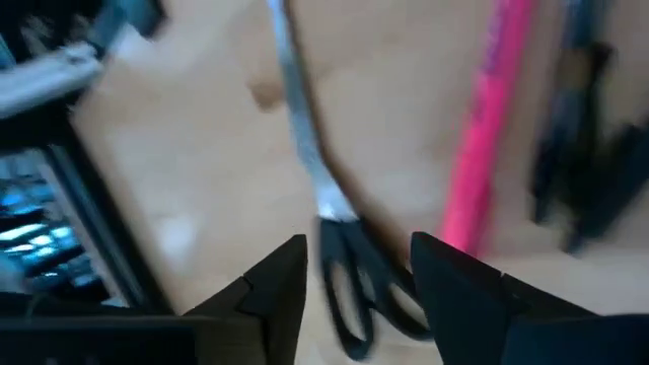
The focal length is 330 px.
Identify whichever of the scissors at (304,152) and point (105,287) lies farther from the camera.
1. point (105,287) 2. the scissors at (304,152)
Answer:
1
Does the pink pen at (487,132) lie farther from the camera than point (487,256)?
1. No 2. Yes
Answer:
1
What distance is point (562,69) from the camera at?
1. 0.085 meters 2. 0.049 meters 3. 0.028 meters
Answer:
1
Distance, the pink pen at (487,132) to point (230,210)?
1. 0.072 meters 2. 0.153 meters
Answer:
2
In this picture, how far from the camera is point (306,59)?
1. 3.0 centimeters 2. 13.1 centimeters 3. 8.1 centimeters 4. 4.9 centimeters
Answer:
2
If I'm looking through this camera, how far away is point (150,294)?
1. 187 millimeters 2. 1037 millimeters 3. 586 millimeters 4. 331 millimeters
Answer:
4
